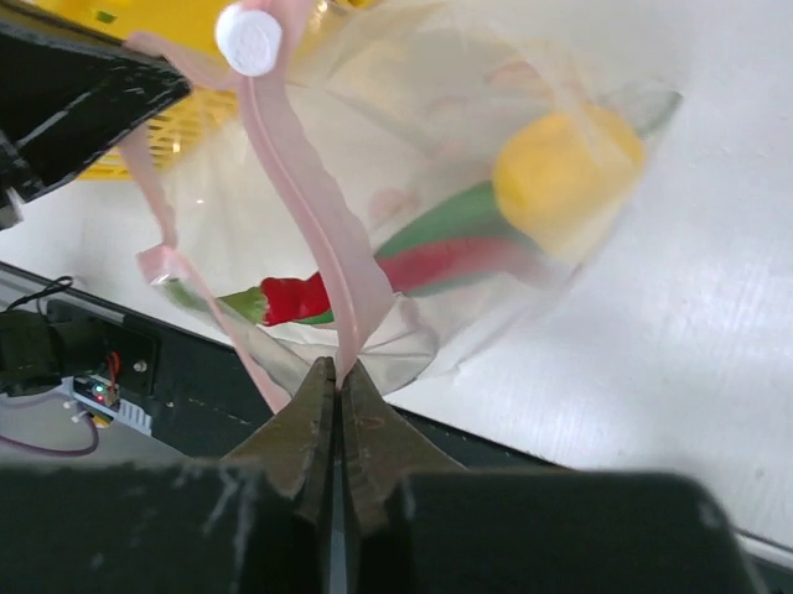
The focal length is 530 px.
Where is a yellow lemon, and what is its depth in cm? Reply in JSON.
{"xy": [570, 163], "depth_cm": 37.6}
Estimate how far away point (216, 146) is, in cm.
52.9
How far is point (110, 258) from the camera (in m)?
0.624
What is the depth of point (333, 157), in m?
0.474
